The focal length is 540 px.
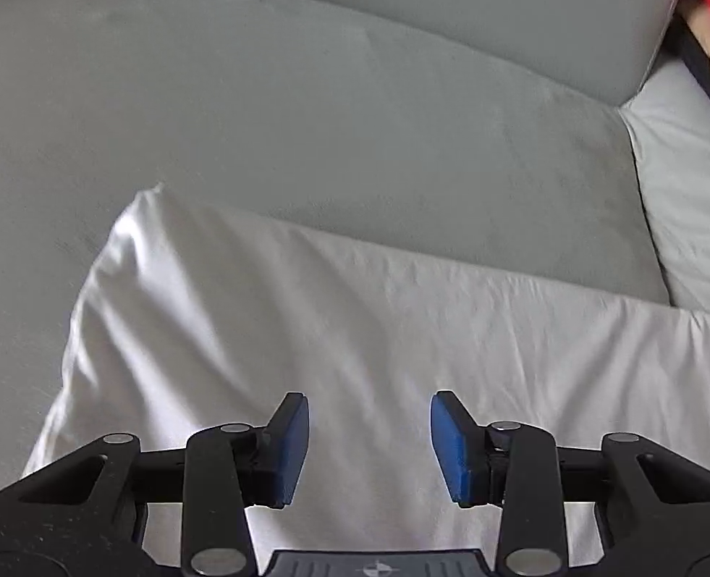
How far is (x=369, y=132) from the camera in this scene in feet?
1.106

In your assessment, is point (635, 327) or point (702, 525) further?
point (635, 327)

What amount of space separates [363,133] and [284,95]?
0.058 meters

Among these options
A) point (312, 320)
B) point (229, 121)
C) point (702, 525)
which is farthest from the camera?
point (229, 121)

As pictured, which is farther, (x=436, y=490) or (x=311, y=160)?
(x=311, y=160)

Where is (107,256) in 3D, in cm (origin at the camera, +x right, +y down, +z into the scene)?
(-10.4, -1.3, 21.0)

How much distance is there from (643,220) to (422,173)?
0.218m

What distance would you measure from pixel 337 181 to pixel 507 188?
124 mm

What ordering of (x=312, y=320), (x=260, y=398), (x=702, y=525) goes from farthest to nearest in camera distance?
(x=312, y=320), (x=260, y=398), (x=702, y=525)

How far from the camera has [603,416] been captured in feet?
0.856

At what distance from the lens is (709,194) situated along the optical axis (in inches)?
16.05

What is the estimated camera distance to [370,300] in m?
0.259

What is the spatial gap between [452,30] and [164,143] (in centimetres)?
32.2

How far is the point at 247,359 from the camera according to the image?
216 millimetres

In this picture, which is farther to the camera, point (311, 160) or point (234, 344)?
point (311, 160)

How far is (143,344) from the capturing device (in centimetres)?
19.7

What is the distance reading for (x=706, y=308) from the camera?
14.13 inches

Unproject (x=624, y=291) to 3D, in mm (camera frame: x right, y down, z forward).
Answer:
(184, 3, 337)

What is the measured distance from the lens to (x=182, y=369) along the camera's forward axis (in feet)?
0.654

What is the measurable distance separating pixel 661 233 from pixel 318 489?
1.247 feet

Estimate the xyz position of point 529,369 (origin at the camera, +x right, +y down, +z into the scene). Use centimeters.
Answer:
(8.9, 4.2, 26.5)

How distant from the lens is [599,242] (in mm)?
358

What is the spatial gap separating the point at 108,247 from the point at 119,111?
113mm
